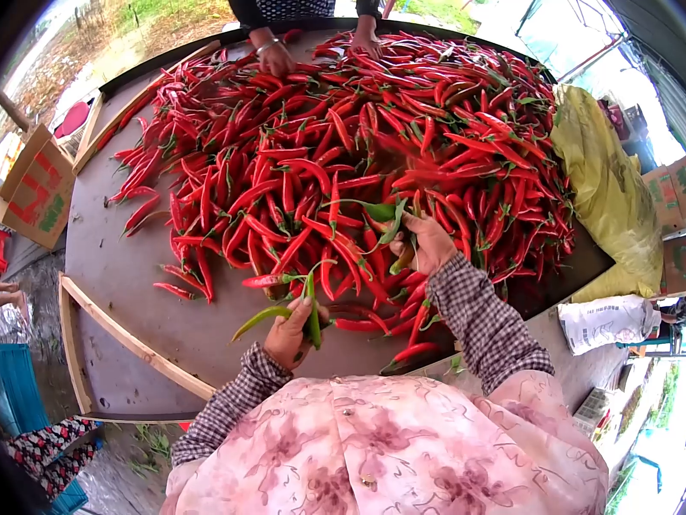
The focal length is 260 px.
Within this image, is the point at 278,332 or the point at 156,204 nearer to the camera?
the point at 278,332

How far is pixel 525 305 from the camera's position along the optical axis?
55.1 cm

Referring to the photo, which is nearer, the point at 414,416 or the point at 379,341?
the point at 414,416

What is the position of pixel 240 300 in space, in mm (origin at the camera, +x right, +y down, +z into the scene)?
(-207, 85, 500)

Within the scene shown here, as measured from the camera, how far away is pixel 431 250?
0.359 m

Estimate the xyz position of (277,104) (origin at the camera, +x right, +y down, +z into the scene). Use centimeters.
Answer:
(-17.7, -40.1, 59.5)

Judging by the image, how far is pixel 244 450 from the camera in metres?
0.213

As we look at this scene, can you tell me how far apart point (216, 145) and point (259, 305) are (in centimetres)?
37.5

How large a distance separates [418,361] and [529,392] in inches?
12.62

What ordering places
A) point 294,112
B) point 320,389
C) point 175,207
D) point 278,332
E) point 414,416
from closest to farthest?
1. point 414,416
2. point 320,389
3. point 278,332
4. point 175,207
5. point 294,112

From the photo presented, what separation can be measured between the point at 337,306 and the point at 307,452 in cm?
33.2

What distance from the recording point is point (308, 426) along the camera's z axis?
21.5 cm

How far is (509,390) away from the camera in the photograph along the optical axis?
0.734ft

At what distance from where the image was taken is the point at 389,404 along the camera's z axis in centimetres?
23.1

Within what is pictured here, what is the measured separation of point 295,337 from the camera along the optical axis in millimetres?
357

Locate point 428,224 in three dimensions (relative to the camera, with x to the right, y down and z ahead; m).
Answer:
(0.120, -0.047, 0.357)

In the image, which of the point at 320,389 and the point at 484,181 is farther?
the point at 484,181

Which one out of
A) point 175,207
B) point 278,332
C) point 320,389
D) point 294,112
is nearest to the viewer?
point 320,389

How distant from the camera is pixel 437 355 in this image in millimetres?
520

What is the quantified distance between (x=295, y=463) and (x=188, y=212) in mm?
519

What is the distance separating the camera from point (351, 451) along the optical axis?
17.0 cm

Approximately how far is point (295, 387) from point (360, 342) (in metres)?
0.230

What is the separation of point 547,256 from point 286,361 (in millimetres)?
689
